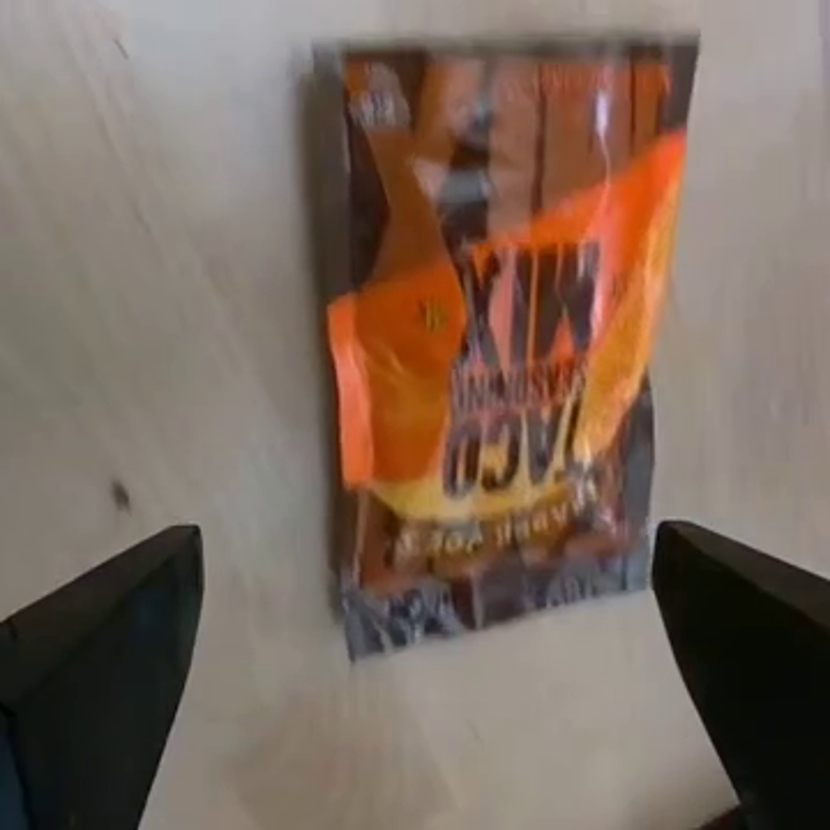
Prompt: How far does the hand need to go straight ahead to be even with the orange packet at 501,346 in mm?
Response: 48 mm

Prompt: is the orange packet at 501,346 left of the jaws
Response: nope

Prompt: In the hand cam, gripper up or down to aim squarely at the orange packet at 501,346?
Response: up

